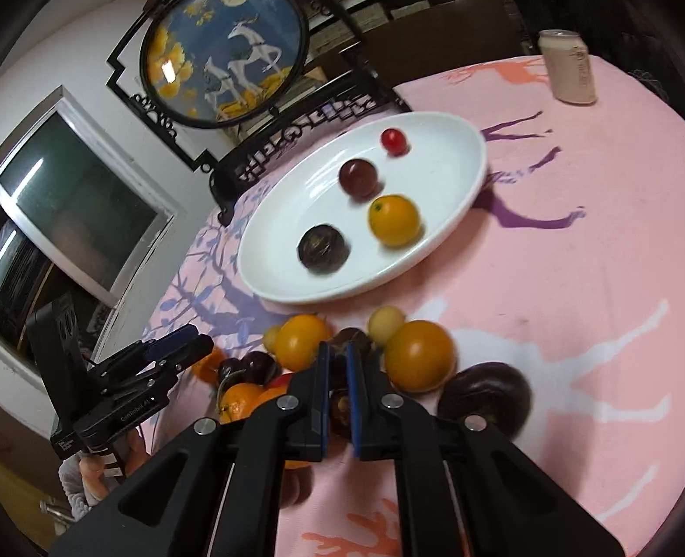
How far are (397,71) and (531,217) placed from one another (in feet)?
3.419

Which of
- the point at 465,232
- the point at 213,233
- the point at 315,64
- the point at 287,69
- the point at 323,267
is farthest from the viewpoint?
the point at 315,64

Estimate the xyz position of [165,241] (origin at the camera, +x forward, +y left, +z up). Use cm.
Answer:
(112.1, 87.8, 18.8)

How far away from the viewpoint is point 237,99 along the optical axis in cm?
36.1

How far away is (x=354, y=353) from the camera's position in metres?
0.108

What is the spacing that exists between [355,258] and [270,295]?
0.071 m

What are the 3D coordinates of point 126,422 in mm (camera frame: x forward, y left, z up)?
(113, 140, -93)

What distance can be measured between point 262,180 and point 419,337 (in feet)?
1.517

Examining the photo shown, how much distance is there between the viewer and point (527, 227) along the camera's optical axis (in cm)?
14.6

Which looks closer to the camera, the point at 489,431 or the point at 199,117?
the point at 489,431

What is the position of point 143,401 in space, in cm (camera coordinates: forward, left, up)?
(12.6, 13.0, -8.0)

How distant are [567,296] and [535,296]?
2.0cm

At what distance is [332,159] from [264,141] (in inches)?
7.59

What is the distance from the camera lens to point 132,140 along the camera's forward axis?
34.83 inches

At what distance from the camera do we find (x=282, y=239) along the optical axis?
28.8cm

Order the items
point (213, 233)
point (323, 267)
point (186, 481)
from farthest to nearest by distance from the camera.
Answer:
point (213, 233)
point (323, 267)
point (186, 481)

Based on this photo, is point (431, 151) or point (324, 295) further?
point (431, 151)

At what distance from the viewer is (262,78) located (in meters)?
0.342

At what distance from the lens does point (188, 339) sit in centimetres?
21.3

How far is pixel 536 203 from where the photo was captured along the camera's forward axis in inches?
5.88

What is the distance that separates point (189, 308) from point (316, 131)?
16.16 inches

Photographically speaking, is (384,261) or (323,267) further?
(323,267)

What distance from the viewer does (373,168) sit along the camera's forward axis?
23.1 cm
